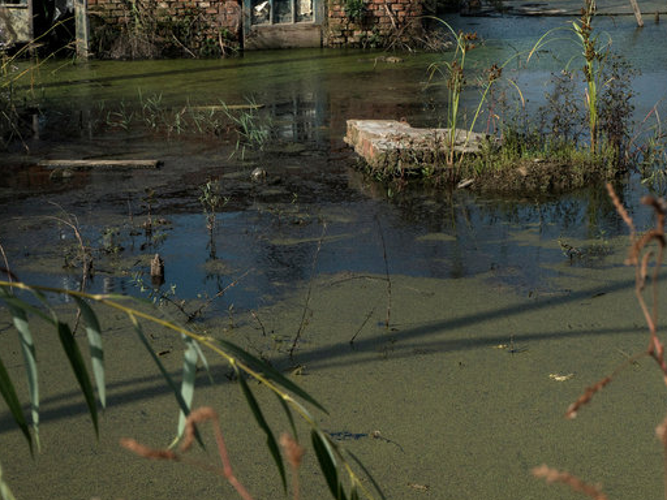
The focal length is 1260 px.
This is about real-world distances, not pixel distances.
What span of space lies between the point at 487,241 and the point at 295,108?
4572 millimetres

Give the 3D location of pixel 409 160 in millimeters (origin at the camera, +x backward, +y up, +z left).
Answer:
(-8417, 595, -507)

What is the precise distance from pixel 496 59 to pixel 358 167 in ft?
16.7

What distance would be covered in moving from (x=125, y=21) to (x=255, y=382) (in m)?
10.5

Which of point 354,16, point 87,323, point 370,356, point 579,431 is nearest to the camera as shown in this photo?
point 87,323

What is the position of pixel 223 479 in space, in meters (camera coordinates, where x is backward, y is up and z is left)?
(-4.36, -0.77, 0.36)

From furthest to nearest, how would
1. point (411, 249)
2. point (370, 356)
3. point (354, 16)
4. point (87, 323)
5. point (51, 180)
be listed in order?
point (354, 16) > point (51, 180) > point (411, 249) > point (370, 356) > point (87, 323)

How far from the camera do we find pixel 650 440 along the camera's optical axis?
14.5 feet

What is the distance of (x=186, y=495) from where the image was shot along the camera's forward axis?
166 inches

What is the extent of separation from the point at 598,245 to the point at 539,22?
994 centimetres

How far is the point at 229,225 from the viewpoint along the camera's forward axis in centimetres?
758

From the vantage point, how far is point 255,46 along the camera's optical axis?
15.0 metres

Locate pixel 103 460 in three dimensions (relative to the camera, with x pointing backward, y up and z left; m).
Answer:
(-4.52, -0.72, 0.79)

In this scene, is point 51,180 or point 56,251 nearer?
point 56,251

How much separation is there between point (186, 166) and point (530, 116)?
2961 millimetres

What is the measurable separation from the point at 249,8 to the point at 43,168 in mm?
6311

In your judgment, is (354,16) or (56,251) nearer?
(56,251)

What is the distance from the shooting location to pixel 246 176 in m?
8.79

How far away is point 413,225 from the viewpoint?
7438mm

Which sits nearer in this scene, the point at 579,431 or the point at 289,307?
the point at 579,431

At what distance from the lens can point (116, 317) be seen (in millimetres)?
5934

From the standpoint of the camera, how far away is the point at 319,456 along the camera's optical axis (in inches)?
81.3

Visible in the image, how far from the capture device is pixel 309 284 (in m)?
6.36
